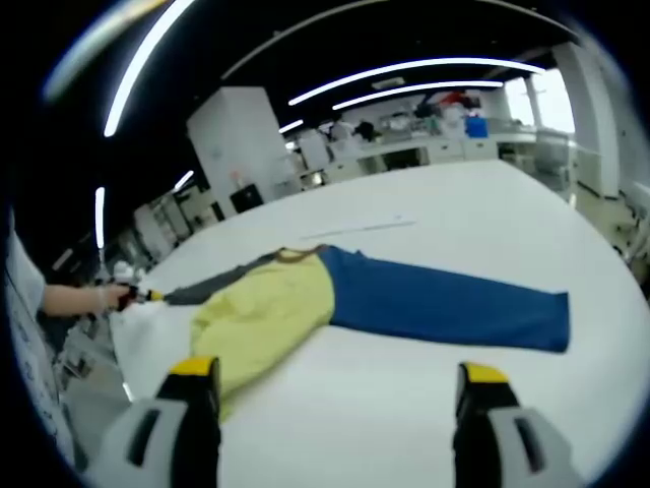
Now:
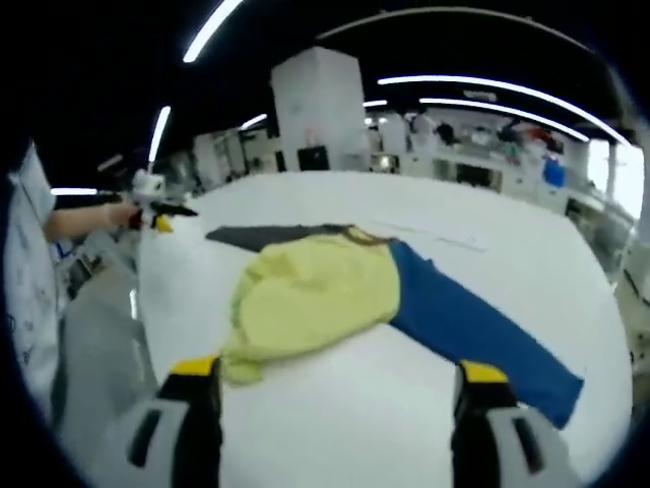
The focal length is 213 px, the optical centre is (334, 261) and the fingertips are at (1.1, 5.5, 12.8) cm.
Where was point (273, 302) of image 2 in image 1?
[221, 341]
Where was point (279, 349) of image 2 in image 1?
[234, 379]
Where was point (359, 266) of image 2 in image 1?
[292, 283]
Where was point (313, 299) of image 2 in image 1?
[255, 327]
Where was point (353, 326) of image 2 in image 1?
[296, 338]
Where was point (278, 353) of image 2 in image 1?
[236, 385]
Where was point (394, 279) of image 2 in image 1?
[327, 282]
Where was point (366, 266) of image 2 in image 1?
[299, 281]
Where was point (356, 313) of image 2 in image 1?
[296, 326]
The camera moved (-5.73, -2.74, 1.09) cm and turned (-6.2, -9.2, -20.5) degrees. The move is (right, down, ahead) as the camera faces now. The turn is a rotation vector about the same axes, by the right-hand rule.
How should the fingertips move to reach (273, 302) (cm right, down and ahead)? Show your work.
In image 1: (221, 341)
Lens distortion: too large to triangulate
Depth by eye ≈ 27.6 cm
Right of the camera ≈ -8.2 cm
Down from the camera ≈ 5.5 cm
From the fingertips = (right, down, depth) − fingertips = (-8.2, 5.5, 27.6) − (1.1, 5.5, 12.8) = (-9.3, 0.0, 14.8) cm
If I closed now, would that point be between the fingertips? no
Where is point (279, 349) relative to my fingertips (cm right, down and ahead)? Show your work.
In image 1: (234, 379)
Lens distortion: too large to triangulate
Depth by eye ≈ 22.1 cm
Right of the camera ≈ -6.2 cm
Down from the camera ≈ 9.8 cm
From the fingertips = (right, down, depth) − fingertips = (-6.2, 9.8, 22.1) − (1.1, 5.5, 12.8) = (-7.3, 4.3, 9.3) cm
If I closed now, would that point be between the fingertips? no
